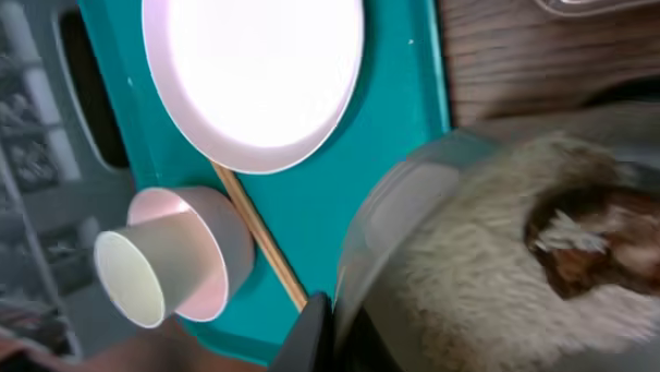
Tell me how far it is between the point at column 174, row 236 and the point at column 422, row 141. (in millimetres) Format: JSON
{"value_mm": 185}
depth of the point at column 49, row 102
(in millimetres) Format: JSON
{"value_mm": 309}
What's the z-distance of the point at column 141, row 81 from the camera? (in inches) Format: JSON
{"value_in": 13}
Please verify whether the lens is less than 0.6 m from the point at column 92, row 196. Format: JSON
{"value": true}
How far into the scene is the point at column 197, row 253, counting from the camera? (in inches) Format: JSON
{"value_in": 10}
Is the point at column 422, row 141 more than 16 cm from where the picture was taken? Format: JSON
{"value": true}
